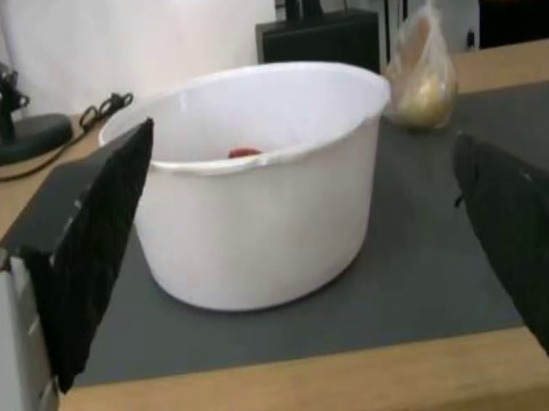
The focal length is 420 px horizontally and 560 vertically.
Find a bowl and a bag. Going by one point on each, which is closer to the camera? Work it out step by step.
Bowl: at (247, 231), depth ≈ 25.7 cm
Bag: at (420, 72), depth ≈ 47.8 cm
Comparison: 25.7 < 47.8
Closer to the camera: bowl
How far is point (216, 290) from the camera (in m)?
0.280
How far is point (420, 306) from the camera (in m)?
0.274
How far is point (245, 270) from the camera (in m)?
0.270
